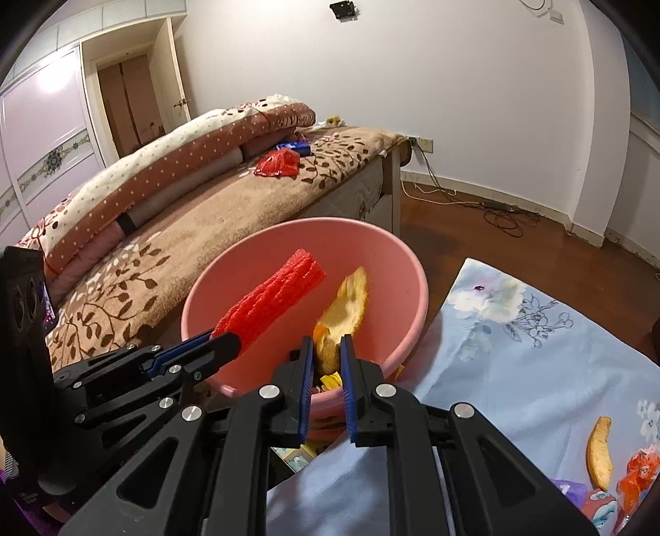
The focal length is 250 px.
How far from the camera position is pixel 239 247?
28.2 cm

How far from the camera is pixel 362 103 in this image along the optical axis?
1.366 meters

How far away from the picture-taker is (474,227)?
113.2cm

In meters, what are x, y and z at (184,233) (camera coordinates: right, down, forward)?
(-0.236, -0.076, 0.366)

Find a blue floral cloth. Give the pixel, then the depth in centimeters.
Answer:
(516, 351), 17.0 centimeters

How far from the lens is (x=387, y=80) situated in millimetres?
1172

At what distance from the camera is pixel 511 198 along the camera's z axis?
121.1 cm

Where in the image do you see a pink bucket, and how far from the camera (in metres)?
(396, 248), 0.239 metres

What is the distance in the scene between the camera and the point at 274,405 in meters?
0.072

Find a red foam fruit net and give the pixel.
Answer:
(272, 301)

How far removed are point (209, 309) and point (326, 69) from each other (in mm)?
1803

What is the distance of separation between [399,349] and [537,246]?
132.4cm

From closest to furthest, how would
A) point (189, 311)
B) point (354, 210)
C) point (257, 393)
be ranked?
point (257, 393)
point (189, 311)
point (354, 210)

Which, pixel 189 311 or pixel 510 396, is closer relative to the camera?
pixel 510 396

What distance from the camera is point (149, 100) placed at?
1.958 m

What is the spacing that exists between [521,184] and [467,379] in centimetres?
158.1

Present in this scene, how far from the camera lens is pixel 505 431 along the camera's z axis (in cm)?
12.7

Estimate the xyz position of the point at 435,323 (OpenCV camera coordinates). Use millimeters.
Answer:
(96, 39, 209)

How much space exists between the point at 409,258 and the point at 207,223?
0.327m

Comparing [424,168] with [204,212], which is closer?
[204,212]

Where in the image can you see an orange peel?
(347, 305)
